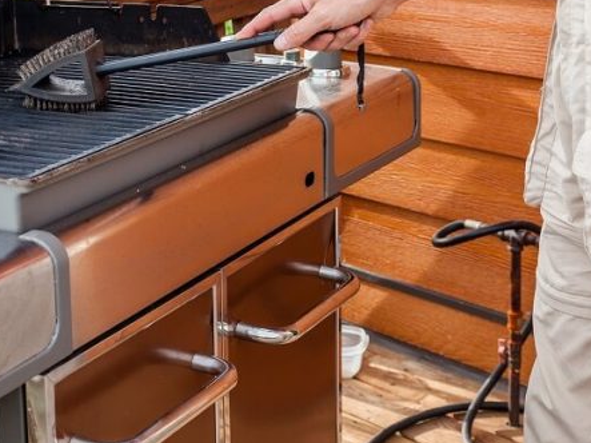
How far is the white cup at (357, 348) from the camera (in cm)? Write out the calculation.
Endpoints: (351, 324), (352, 379)
True size ≈ 13.3 cm
Size in the image = √((352 - 351)² + (379 - 324)²) = 55 px
Focal length ≈ 1150 px
Distance = focal length × true size / size in the image = 1150 × 13.3 / 55 = 278.1 cm
